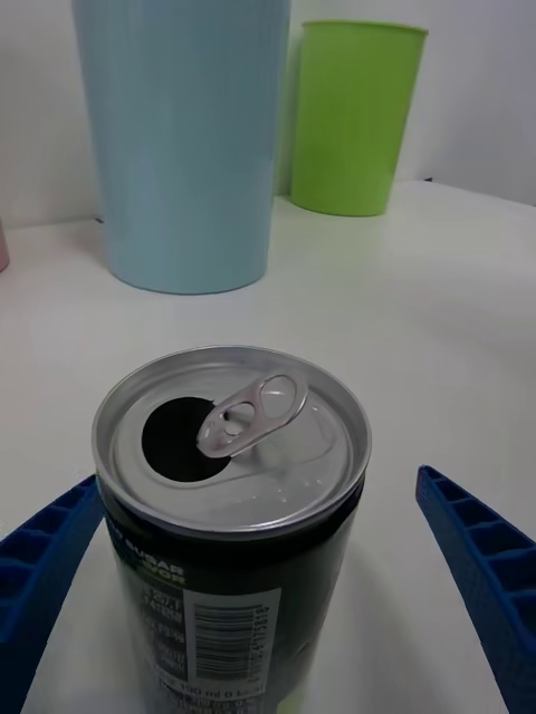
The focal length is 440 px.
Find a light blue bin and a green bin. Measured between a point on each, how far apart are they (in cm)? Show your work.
Light blue bin: pixel (183, 123), depth ≈ 30.2 cm
Green bin: pixel (354, 100), depth ≈ 55.1 cm
Gap in the image plane ≈ 23.5 cm
Depth gap = 55.1 - 30.2 = 24.9 cm
Total distance = √(gap in the image plane² + depth gap²) = √(23.5² + 24.9²) = 34.2 cm
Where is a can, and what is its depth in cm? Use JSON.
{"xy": [229, 511], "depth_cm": 7.0}
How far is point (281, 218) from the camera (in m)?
0.60
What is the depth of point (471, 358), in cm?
31.1
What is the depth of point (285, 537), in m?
0.07
